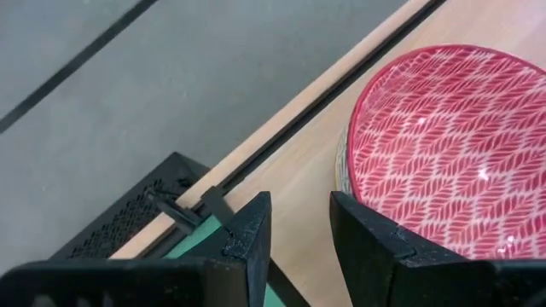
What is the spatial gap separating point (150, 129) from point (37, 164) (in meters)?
0.496

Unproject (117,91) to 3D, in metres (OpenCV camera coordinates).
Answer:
(-0.681, -0.278, 1.181)

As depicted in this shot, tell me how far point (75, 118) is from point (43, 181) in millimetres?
285

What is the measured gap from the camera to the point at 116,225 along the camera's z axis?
0.574 metres

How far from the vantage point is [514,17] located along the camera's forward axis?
0.734 ft

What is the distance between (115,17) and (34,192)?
83.8 centimetres

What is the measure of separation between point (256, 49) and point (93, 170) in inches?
32.81

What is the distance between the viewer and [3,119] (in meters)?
1.207

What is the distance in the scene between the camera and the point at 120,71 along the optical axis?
120.3cm

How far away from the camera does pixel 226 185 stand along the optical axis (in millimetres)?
342

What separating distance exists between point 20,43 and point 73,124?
1.677ft

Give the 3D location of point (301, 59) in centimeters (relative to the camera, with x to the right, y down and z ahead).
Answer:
(10.8, -39.9, 113.7)

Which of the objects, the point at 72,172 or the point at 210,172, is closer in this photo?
the point at 210,172

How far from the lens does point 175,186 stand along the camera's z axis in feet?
1.910

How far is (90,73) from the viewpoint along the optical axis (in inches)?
47.72

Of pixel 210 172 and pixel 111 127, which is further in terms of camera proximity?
pixel 111 127

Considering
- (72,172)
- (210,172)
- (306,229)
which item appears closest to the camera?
(306,229)

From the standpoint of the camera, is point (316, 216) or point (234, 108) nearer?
point (316, 216)

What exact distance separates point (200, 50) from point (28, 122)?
0.803 meters

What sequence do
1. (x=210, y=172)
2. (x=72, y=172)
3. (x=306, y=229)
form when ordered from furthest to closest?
(x=72, y=172) → (x=210, y=172) → (x=306, y=229)

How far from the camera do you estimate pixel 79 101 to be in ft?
3.885

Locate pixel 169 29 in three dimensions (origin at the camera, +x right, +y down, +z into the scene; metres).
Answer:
(-0.477, -0.570, 1.233)

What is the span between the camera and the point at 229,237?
0.222 ft

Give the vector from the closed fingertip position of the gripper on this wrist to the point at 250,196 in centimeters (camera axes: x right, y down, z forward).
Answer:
(-2.8, 0.9, 8.3)

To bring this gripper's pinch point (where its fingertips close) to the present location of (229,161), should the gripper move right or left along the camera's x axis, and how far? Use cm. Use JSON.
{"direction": "left", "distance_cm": 6.7}

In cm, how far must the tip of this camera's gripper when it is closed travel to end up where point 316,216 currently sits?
8.4

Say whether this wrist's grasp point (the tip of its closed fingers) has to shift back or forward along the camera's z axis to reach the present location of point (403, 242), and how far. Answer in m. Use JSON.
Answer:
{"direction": "back", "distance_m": 0.044}
